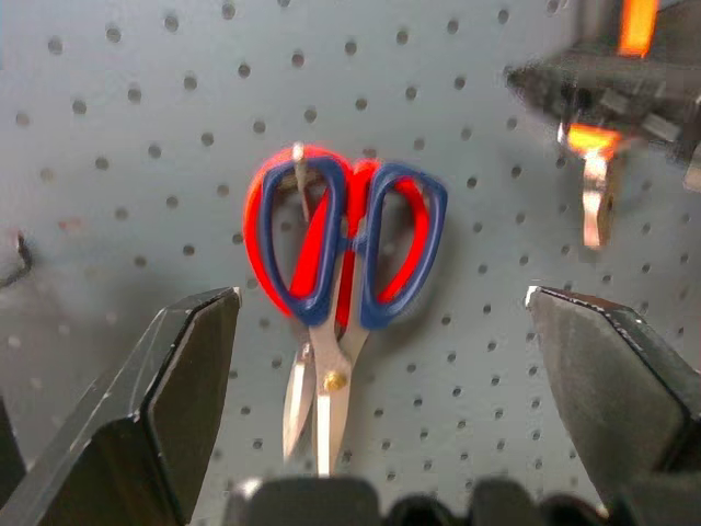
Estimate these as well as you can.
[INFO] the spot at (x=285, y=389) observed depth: 24.0 centimetres
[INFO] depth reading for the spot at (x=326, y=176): 18.5 centimetres
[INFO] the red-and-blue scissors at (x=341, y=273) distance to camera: 19.4 centimetres
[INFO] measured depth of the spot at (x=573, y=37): 20.2 centimetres
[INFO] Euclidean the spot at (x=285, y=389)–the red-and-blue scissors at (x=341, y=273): 8.6 centimetres
